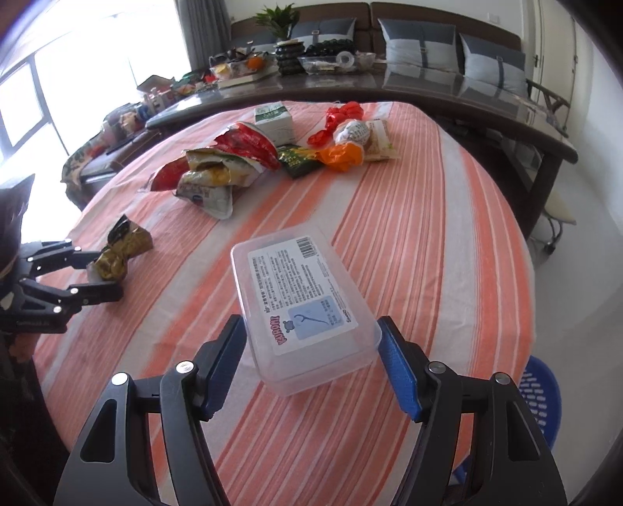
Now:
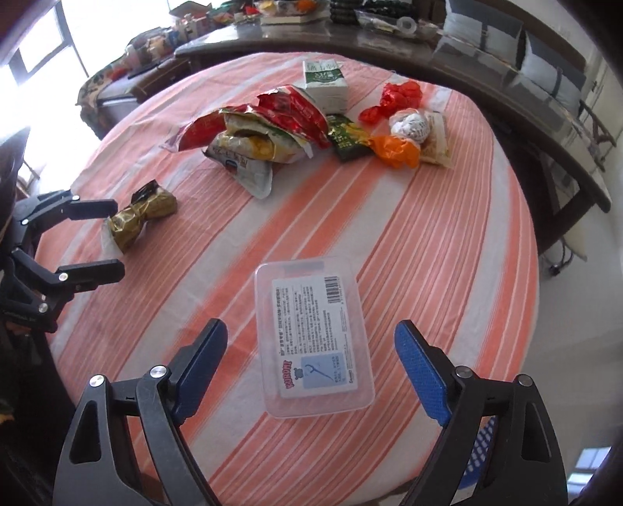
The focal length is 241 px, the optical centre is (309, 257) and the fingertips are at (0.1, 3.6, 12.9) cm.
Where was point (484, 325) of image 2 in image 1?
[471, 279]
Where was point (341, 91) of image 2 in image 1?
[286, 122]
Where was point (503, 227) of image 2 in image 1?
[463, 193]
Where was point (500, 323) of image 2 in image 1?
[489, 272]
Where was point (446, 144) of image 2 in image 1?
[388, 140]
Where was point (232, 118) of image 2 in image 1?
[192, 156]
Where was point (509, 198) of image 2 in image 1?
[464, 169]
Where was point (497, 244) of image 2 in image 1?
[461, 207]
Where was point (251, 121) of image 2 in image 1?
[208, 155]
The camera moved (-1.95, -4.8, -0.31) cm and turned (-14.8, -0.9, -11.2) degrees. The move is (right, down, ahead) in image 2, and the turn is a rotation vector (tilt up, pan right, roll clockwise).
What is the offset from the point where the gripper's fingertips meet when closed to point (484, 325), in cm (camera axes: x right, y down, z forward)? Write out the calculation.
Same point in image 1: (471, 279)
Lens distortion: too large to triangulate
Estimated depth ≈ 13.5 cm
Right of the camera ≈ 12.7 cm
Down from the camera ≈ 4.9 cm
From the fingertips = (right, down, depth) - fingertips = (12.7, 4.9, 13.5) - (0.1, 3.6, 12.9) = (12.6, 1.3, 0.6) cm
Would closing now pinch that exact spot? no
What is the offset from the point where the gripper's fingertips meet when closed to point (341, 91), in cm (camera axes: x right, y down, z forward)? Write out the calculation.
Same point in image 1: (286, 122)
Lens distortion: too large to triangulate
Estimated depth ≈ 20.8 cm
Right of the camera ≈ 3.4 cm
Down from the camera ≈ -17.5 cm
From the fingertips = (right, down, depth) - fingertips = (3.4, -17.5, 20.8) - (0.1, 3.6, 12.9) = (3.3, -21.1, 7.9) cm
Would closing now pinch that exact spot? no
